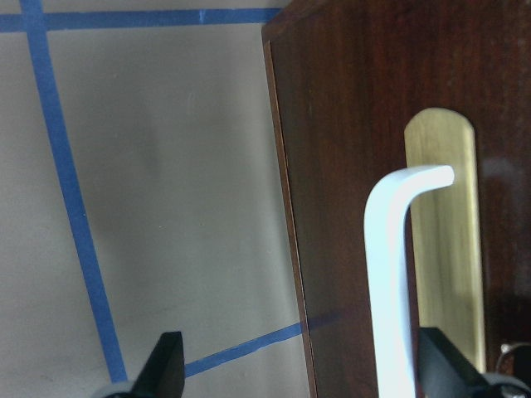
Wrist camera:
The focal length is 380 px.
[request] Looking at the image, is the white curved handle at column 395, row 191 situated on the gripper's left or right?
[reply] For the white curved handle at column 395, row 191, it's right.
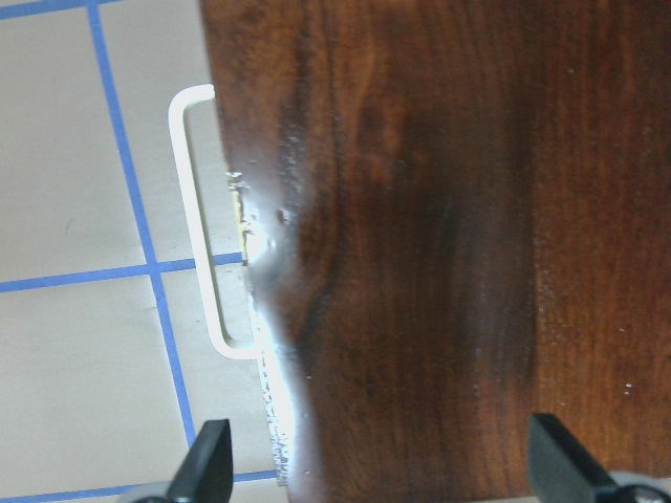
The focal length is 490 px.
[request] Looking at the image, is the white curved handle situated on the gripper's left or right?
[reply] For the white curved handle, it's left.
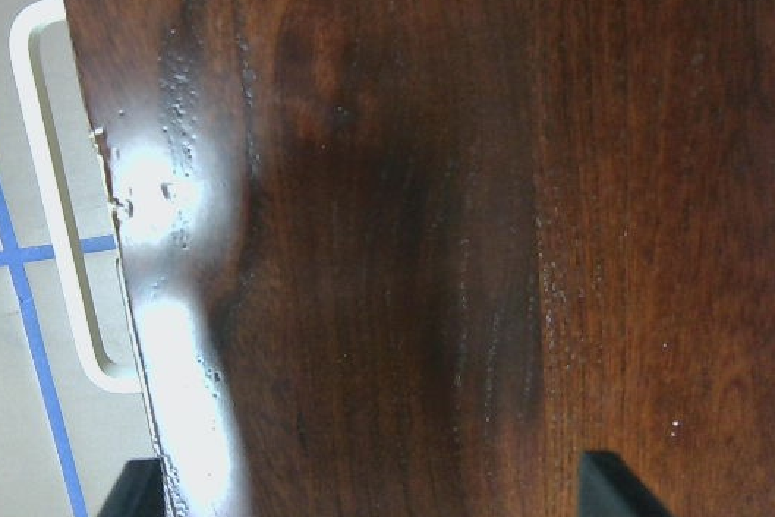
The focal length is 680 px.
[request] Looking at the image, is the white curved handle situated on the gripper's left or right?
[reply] For the white curved handle, it's left.
